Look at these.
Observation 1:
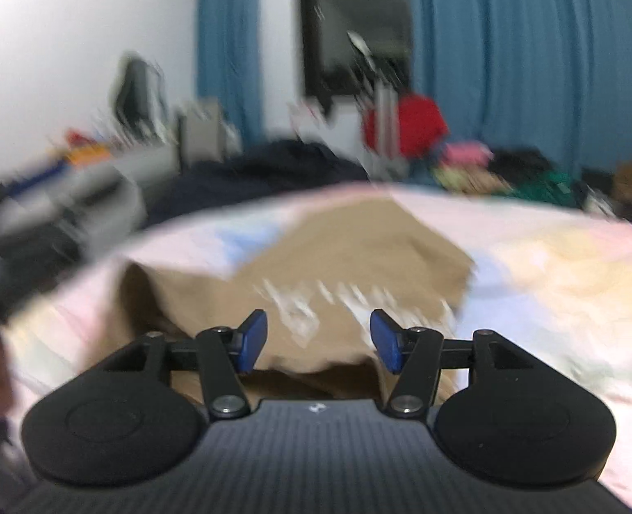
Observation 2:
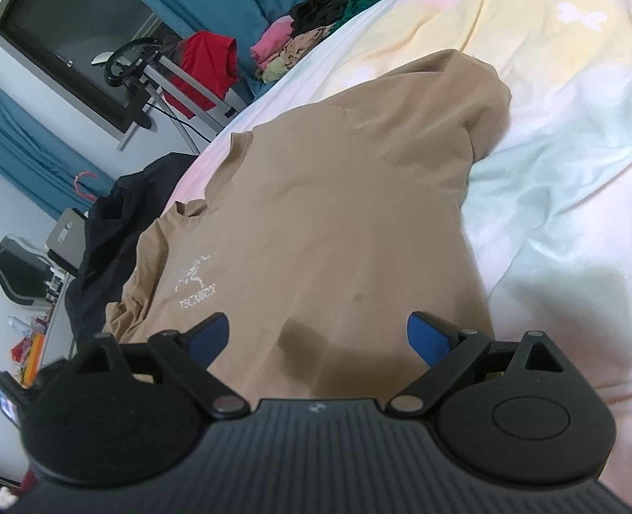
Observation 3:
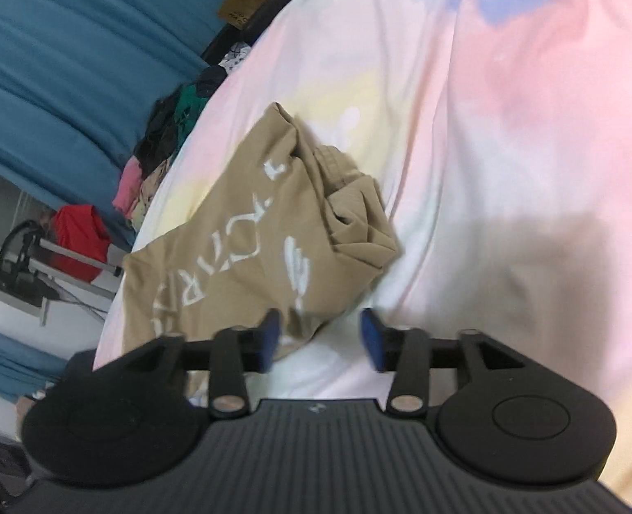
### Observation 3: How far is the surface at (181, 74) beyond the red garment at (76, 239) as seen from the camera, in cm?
37

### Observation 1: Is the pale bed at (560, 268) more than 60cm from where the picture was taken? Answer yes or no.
No

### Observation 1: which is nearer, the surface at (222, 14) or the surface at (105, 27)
surface at (105, 27)

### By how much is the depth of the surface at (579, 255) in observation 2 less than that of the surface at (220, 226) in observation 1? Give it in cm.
45

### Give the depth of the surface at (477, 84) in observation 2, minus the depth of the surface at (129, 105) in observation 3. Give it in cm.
-100

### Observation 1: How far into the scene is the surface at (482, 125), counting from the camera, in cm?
134

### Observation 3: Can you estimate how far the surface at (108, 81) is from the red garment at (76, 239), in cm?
82

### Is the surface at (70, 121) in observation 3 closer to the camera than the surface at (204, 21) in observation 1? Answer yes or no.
Yes

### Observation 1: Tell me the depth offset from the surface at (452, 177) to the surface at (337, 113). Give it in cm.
48

